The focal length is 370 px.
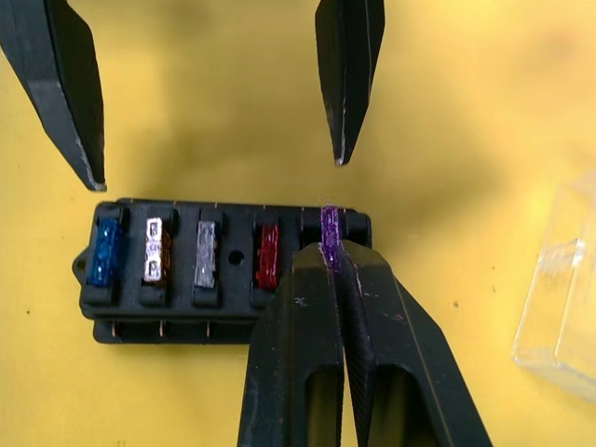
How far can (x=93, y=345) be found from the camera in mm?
124

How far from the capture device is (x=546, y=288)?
153mm

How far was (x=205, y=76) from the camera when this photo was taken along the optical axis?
16.3 cm

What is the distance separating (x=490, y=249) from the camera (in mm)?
156

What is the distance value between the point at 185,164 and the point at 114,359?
0.249 feet

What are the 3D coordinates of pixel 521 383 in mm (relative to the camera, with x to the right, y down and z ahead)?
(86, 62, 139)

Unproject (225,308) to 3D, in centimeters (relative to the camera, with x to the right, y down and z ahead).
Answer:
(-2.1, 2.6, 11.0)

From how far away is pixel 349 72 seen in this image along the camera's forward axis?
106mm

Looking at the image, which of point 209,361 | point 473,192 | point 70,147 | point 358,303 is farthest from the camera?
point 473,192

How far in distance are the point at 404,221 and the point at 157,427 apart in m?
0.118

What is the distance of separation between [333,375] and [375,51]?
0.090 m

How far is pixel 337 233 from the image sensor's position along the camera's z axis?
104 mm

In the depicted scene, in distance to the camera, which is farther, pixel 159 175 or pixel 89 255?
pixel 159 175

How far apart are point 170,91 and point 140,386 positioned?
11.6cm

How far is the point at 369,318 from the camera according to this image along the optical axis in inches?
2.56

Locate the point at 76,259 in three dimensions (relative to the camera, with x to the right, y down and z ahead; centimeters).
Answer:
(-7.3, 1.3, 12.2)

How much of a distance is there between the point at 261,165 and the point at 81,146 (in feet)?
0.230

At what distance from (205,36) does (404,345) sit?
163 millimetres

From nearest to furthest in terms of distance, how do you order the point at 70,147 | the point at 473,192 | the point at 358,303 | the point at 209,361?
the point at 358,303
the point at 70,147
the point at 209,361
the point at 473,192

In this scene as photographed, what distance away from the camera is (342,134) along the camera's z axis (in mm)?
112

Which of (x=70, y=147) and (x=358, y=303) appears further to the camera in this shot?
(x=70, y=147)

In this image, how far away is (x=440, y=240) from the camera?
15.4cm
